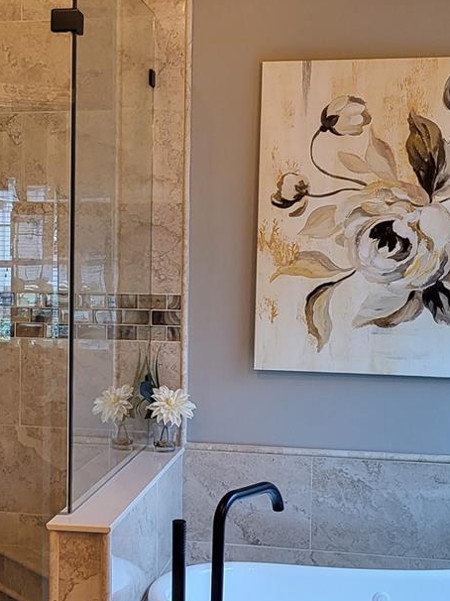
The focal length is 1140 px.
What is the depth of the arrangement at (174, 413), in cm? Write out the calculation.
Edge pixels: (164, 385), (164, 449)
True span ≈ 19.4 cm
Apparent span = 449 - 385 = 64 px
Distance from the camera = focal length · true span / apparent span = 1140 · 19.4 / 64 = 345.6 cm
